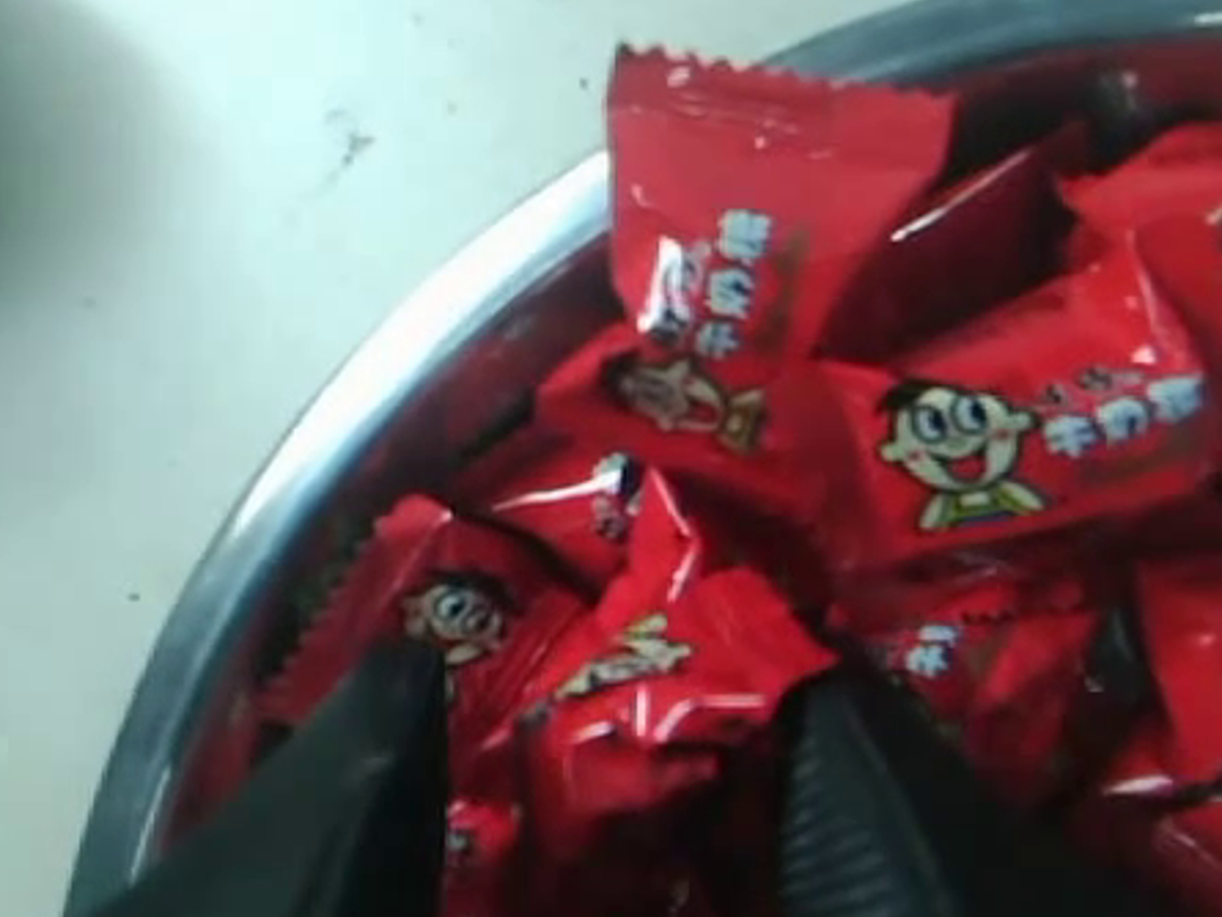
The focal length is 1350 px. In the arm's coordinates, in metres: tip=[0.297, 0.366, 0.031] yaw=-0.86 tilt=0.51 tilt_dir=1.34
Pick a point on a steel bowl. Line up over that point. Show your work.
Steel bowl: at (1138, 42)
Where the gripper would land: (638, 712)
Gap right in the picture ≈ 0.045 m
Gap up in the picture ≈ 0.063 m
Picture right, in the arm's axes = (cos(yaw), sin(yaw)) = (cos(-0.86), sin(-0.86)) = (0.652, -0.758)
Picture up, in the arm's axes = (-sin(yaw), cos(yaw)) = (0.758, 0.652)
Move = gap right · picture right + gap up · picture up = 0.045 · (0.652, -0.758) + 0.063 · (0.758, 0.652) = (0.077, 0.007) m
Goal = tip + move = (0.297, 0.366) + (0.077, 0.007) = (0.374, 0.373) m
Length of the move = √(0.077² + 0.007²) = 0.077 m
Lined up before moving (within 0.02 m)? 0.077 ≥ 0.02, so no
